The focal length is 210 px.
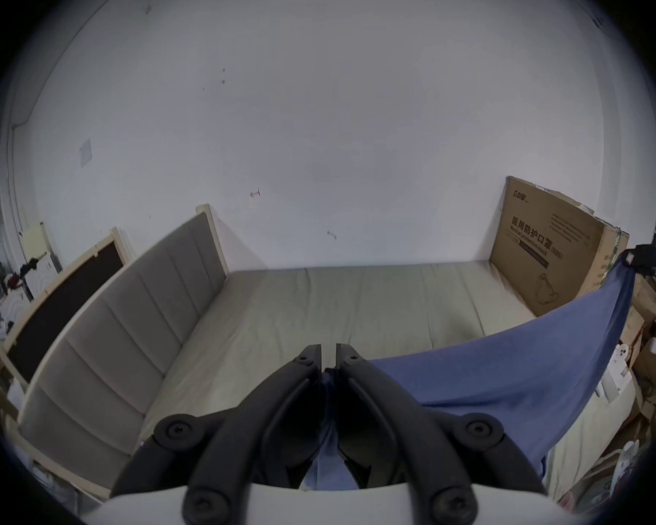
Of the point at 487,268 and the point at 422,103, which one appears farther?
the point at 487,268

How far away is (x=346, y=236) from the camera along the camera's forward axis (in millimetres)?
953

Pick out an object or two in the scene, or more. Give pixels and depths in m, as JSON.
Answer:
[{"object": "bed", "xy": [317, 313], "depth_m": 0.749}]

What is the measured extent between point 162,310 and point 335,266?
2.542 ft

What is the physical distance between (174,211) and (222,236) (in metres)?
0.32

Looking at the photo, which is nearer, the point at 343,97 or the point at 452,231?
the point at 343,97

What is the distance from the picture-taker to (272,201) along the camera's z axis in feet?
2.88

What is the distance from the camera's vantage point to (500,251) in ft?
2.88

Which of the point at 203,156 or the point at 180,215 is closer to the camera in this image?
the point at 203,156

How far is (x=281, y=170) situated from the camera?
80.6cm

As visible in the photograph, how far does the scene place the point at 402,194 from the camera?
843mm

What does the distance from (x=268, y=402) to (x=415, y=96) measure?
0.98 metres

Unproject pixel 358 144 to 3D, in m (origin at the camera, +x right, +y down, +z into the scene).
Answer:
(0.122, -0.472, 0.745)

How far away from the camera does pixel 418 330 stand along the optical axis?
642mm

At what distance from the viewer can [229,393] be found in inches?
18.86

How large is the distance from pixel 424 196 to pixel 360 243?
37.1cm

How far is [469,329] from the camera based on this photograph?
1.984 feet

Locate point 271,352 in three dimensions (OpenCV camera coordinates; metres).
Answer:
(-0.179, 0.287, 0.610)
